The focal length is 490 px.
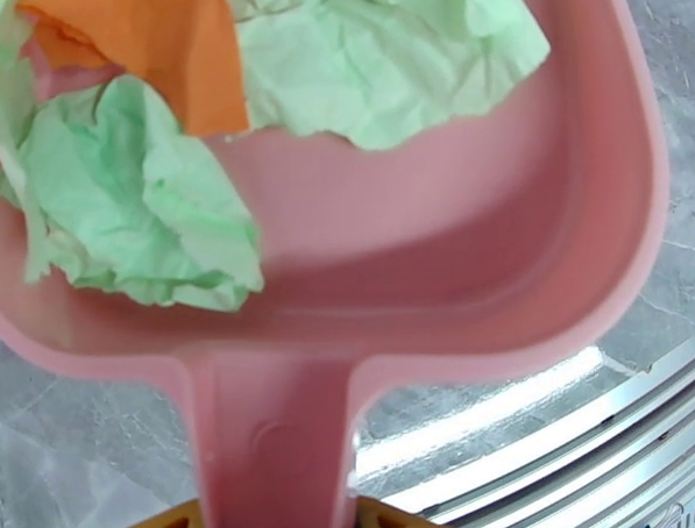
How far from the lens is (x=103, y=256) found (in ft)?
0.27

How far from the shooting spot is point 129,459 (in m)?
0.26

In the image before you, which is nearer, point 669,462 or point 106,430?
point 106,430

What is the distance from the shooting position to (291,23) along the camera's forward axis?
0.08m

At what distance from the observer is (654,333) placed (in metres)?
0.28

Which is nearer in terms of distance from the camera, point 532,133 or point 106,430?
point 532,133

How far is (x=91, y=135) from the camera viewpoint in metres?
0.08

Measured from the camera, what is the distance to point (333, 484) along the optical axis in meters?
0.07

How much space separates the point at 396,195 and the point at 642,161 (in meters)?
0.05

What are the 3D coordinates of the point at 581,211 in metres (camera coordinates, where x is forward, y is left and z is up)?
(0.087, -0.046, 0.010)

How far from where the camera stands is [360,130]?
9.1 centimetres

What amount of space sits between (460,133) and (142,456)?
260mm

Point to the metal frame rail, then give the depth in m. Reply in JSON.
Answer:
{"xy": [579, 425], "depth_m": 0.275}

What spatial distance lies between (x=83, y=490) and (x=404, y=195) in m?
0.29

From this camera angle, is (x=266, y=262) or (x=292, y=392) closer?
(x=292, y=392)

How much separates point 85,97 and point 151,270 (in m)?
0.04

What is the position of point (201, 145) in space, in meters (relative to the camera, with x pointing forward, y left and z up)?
(0.082, 0.025, 0.021)

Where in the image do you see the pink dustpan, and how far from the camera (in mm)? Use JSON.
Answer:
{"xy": [418, 250], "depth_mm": 97}

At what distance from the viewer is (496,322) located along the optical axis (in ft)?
0.28
